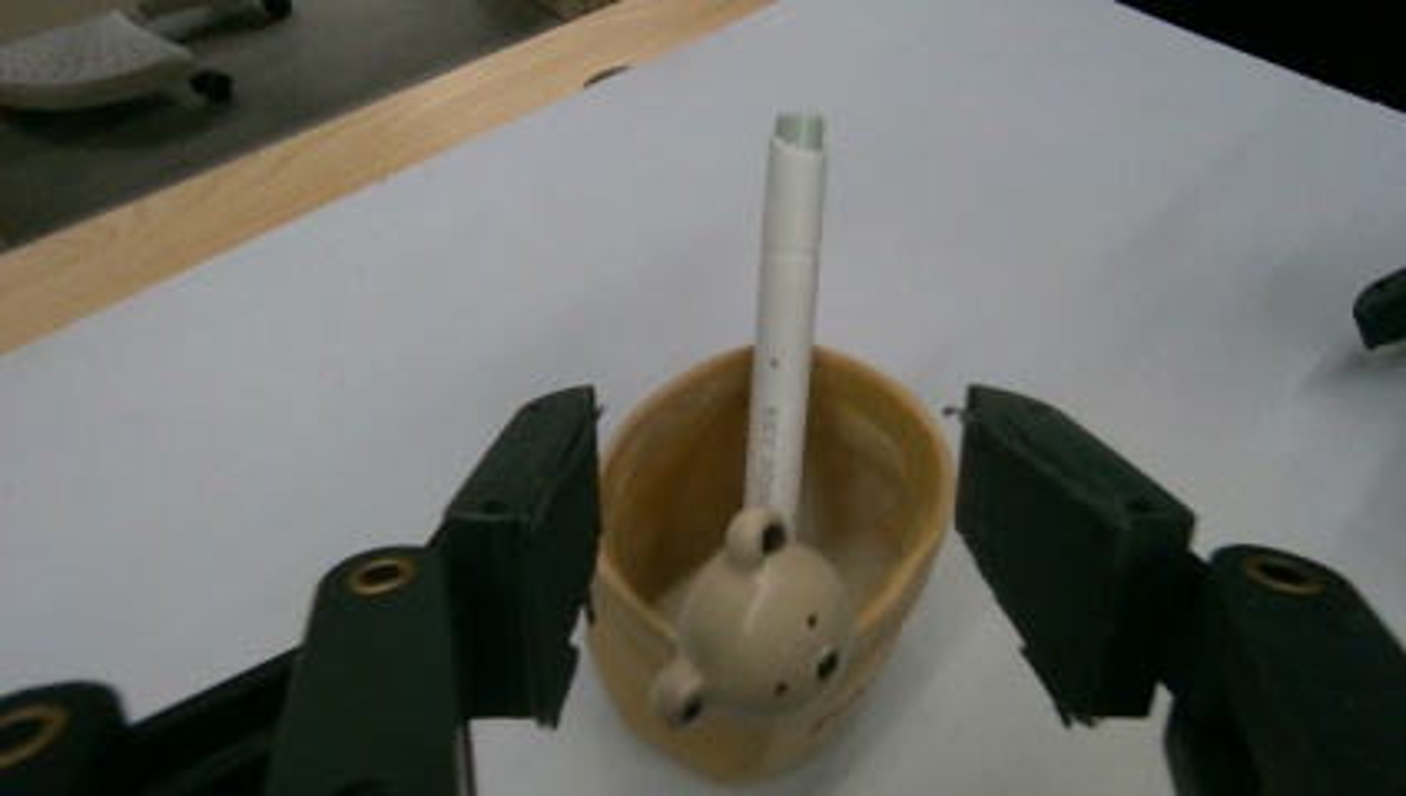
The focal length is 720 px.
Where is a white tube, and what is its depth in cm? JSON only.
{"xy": [787, 280], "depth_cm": 13.1}
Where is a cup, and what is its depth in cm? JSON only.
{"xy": [877, 482], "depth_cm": 16.9}
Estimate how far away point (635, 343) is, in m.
0.267
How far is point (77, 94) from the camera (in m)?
1.313
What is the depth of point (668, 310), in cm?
27.7
